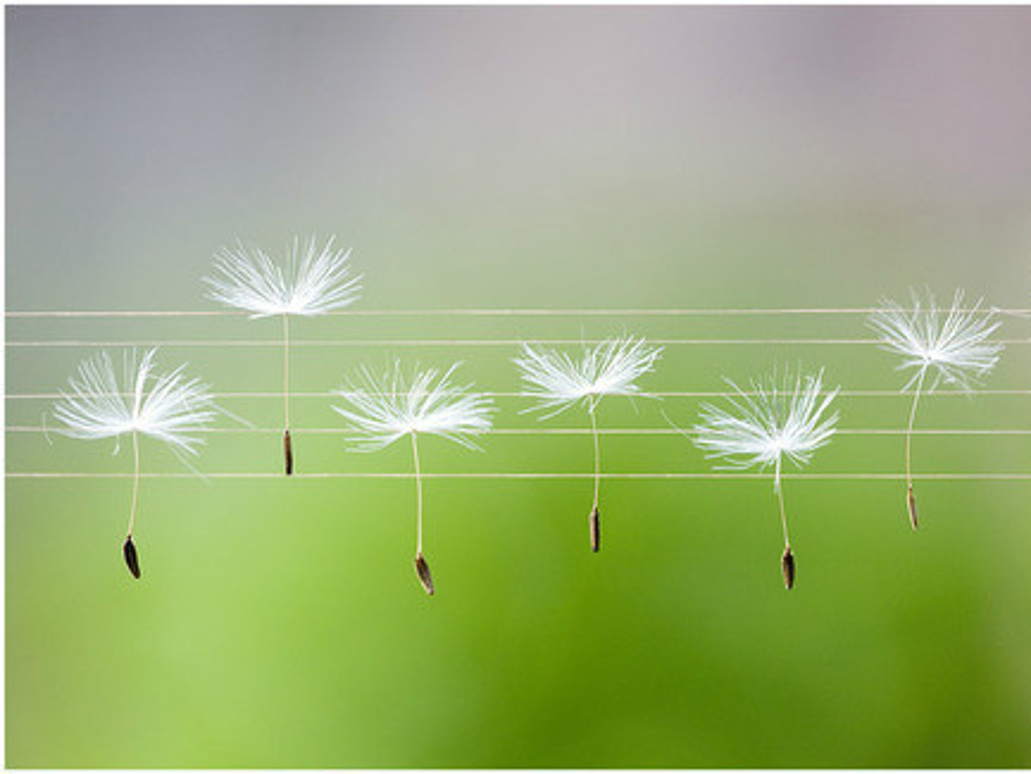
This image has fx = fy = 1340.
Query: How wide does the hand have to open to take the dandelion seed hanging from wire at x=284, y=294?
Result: Around 0.010 metres, I'd say.
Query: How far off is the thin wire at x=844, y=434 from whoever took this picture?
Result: It's roughly 0.103 metres from the lens.
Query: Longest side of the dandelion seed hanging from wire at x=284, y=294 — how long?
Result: Maybe 0.015 metres.
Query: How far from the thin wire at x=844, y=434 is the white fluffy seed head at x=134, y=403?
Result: About 0.052 metres.
